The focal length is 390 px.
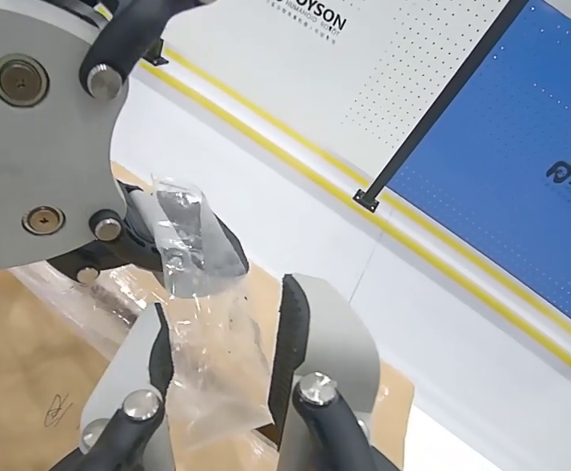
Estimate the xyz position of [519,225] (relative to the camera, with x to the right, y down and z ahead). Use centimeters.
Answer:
(112.5, -2.4, 199.2)

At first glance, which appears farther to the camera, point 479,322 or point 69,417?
point 479,322

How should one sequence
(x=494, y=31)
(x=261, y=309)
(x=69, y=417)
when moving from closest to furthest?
(x=69, y=417), (x=261, y=309), (x=494, y=31)

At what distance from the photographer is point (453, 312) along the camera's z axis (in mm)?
1835

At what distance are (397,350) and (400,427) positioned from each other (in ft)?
4.258

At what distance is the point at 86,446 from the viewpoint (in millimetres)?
72

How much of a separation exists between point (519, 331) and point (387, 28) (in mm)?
1566

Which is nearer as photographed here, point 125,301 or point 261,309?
point 125,301

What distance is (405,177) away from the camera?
2.118 metres

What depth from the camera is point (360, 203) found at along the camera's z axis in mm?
2137

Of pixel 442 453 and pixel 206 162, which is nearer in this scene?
pixel 442 453

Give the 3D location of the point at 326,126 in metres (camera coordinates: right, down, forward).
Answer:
(0.207, -0.538, 2.161)

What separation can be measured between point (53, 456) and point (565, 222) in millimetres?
2237

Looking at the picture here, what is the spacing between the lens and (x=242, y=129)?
210.9 cm

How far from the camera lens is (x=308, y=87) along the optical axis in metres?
2.104

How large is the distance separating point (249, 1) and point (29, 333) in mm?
2178

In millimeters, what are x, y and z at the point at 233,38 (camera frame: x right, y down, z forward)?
(-275, -999, 2133)

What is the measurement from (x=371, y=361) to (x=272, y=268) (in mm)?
1388

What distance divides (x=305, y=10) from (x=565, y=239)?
1.620 meters

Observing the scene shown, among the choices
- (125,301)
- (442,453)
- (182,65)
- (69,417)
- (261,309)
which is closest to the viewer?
(69,417)

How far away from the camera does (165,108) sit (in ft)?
6.383

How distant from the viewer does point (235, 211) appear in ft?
5.300

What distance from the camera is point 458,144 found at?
1.954m
